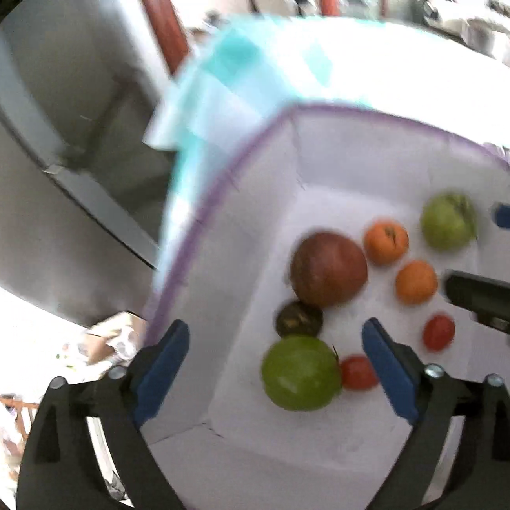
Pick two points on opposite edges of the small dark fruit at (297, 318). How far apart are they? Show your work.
Actual span ≈ 4.7 cm
Opposite edges: (275, 319), (323, 317)
Span in the image = √((323 − 275)² + (319 − 317)²) = 48 px
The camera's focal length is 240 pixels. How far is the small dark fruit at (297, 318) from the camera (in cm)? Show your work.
Distance = focal length × actual span / span in the image = 240 × 4.7 / 48 = 23.5 cm
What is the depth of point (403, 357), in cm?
7.6
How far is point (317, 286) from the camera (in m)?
0.204
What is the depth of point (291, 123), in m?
0.239
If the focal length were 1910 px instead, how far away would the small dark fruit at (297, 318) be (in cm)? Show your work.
Distance = focal length × actual span / span in the image = 1910 × 4.7 / 48 = 187.0 cm
